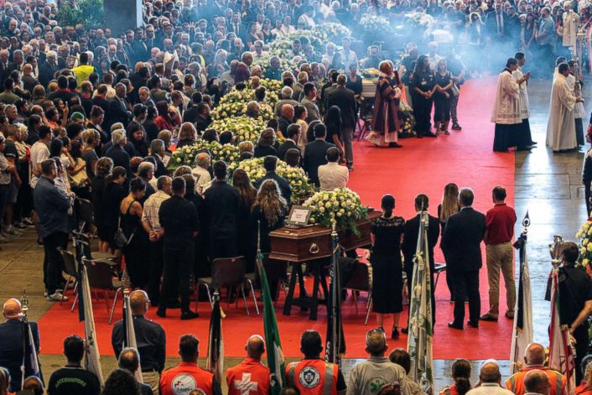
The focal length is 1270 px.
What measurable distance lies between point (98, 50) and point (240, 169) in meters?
12.9

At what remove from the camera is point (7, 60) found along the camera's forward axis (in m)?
23.8

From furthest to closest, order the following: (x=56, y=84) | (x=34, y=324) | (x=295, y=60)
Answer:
(x=295, y=60) → (x=56, y=84) → (x=34, y=324)

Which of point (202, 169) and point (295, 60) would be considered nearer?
point (202, 169)

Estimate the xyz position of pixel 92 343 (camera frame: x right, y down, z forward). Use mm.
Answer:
(-1516, 1087, 9509)

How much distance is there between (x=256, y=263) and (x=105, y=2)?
17.6m

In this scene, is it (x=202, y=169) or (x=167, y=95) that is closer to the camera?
(x=202, y=169)

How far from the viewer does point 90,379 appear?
28.0ft

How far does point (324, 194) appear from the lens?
1361 centimetres

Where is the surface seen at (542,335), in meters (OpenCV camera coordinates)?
(2.48, 1.38, 12.82)

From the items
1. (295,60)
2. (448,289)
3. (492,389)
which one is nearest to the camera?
(492,389)

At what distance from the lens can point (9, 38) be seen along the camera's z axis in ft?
86.8

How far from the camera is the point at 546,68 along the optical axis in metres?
32.7

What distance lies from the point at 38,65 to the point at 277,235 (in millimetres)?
11483

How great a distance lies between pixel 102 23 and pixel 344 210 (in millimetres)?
18019

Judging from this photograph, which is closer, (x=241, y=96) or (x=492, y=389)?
(x=492, y=389)

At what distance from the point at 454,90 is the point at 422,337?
44.5ft

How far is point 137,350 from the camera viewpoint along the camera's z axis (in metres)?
9.07

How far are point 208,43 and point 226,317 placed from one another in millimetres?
13480

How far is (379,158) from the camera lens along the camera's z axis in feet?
71.2

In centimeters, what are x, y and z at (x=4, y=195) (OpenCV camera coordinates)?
(-373, -2, 1630)

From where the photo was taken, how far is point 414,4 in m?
33.3

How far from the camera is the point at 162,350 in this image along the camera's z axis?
10.1 metres
